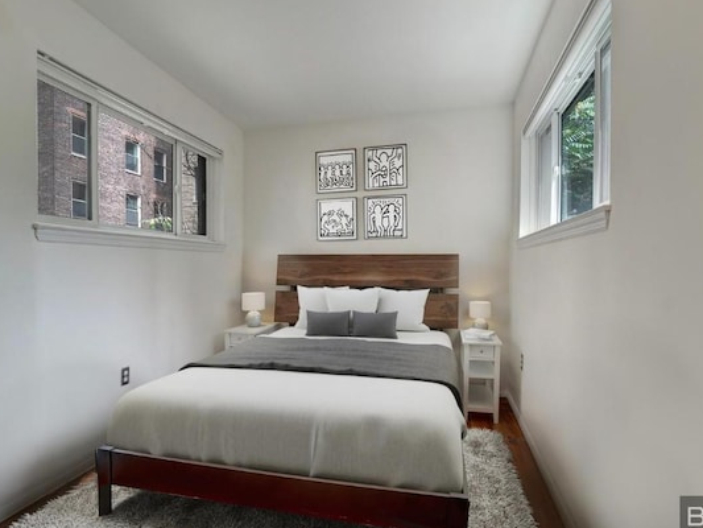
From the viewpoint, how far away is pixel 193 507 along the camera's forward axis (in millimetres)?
1737

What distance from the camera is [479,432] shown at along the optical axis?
8.15 ft

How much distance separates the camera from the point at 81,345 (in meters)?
2.12

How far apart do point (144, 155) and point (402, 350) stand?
2443mm

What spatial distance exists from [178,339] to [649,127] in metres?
3.19

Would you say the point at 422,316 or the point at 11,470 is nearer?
the point at 11,470

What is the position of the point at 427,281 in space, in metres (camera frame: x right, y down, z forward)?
(0.73, 0.17, 3.32)

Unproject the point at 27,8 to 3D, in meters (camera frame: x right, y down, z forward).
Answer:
(-1.64, -1.29, 1.84)

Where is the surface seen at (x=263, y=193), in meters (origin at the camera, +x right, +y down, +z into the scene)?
(-0.96, -0.77, 3.88)

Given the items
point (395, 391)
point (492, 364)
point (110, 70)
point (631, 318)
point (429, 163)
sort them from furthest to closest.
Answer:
point (429, 163) → point (492, 364) → point (110, 70) → point (395, 391) → point (631, 318)

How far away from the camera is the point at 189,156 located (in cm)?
328

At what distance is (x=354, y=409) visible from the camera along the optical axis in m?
1.48

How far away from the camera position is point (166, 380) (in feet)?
6.07

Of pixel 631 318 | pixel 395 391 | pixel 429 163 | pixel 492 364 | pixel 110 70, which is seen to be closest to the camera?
pixel 631 318

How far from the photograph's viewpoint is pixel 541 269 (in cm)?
216

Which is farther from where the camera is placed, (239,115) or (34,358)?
(239,115)

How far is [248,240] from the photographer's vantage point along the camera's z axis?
392 cm

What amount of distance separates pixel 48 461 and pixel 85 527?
553 mm

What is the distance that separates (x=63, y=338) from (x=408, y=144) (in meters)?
3.05

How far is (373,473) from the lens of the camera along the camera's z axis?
1.40 m

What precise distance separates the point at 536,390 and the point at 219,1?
2986 mm

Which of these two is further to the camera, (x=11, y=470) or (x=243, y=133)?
(x=243, y=133)

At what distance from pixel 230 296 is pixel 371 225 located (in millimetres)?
1640
